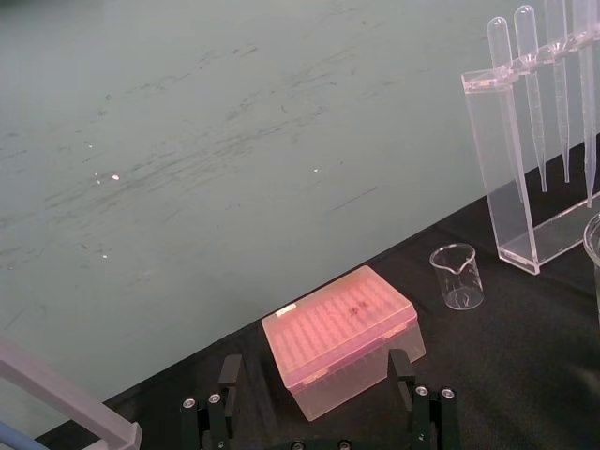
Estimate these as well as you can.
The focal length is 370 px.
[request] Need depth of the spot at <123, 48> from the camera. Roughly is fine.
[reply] 52 centimeters or so.
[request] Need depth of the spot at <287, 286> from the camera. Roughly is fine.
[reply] 71 centimeters or so.
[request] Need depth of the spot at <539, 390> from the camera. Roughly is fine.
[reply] 23 centimeters or so.
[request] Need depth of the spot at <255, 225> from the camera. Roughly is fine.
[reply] 65 centimeters or so.
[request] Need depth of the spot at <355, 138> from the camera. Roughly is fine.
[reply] 66 centimeters or so.
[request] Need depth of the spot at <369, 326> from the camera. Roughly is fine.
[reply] 28 centimeters or so.
